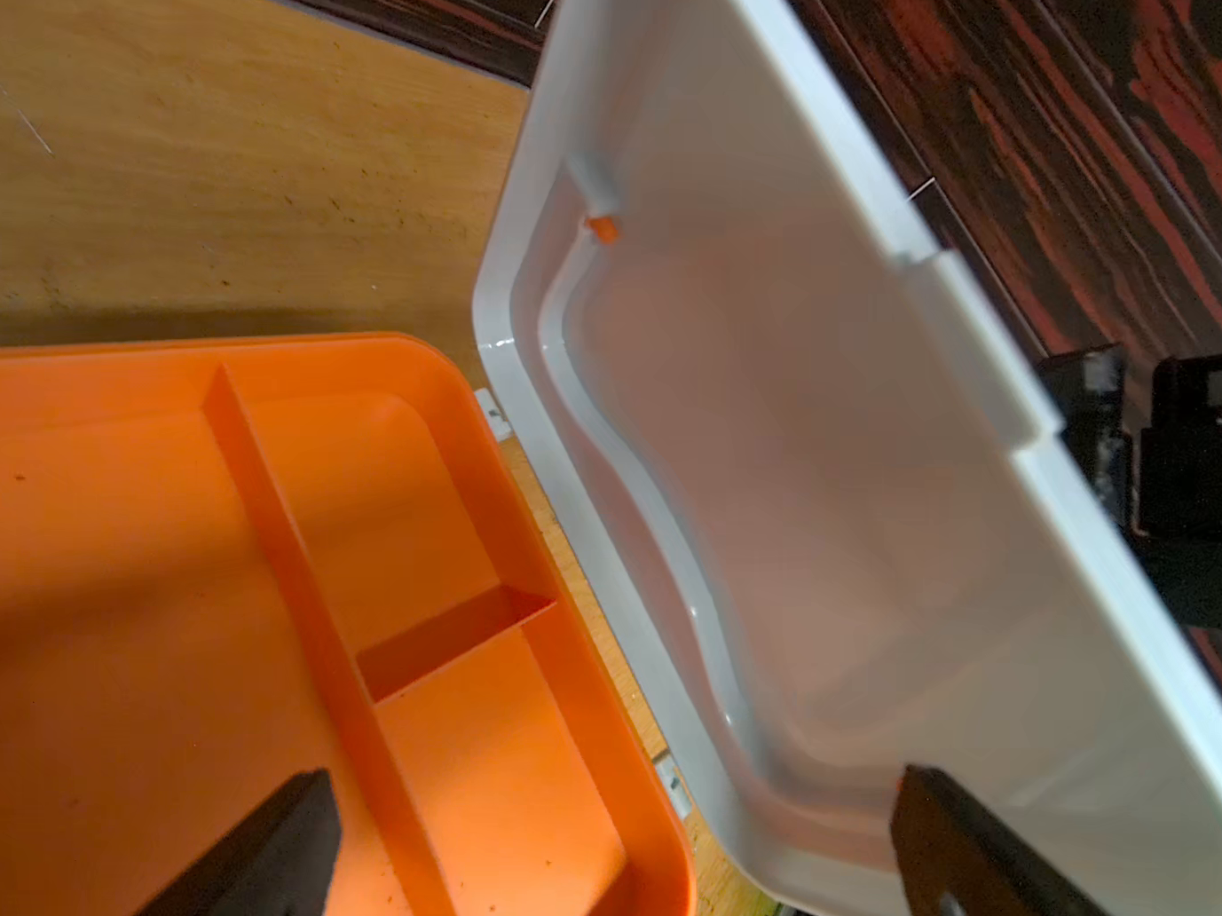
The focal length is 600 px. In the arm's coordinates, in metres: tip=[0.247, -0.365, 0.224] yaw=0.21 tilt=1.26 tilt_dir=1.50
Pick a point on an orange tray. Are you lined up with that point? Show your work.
Orange tray: at (101, 568)
Where the gripper would land, going straight down: (231, 906)
Error right in the image ≈ -0.079 m
Error up in the image ≈ 0.055 m
Image right, in the arm's axes = (cos(yaw), sin(yaw)) = (cos(0.21), sin(0.21)) = (0.978, 0.208)
Image up, in the arm's axes = (-sin(yaw), cos(yaw)) = (-0.208, 0.978)
Move = error right · image right + error up · image up = -0.079 · (0.978, 0.208) + 0.055 · (-0.208, 0.978) = (-0.089, 0.037) m
New position = tip + move = (0.247, -0.365) + (-0.089, 0.037) = (0.158, -0.328) m
Length of the move = √((-0.089)² + 0.037²) = 0.096 m
Lined up (within 0.02 m)? 0.096 ≥ 0.02, so no
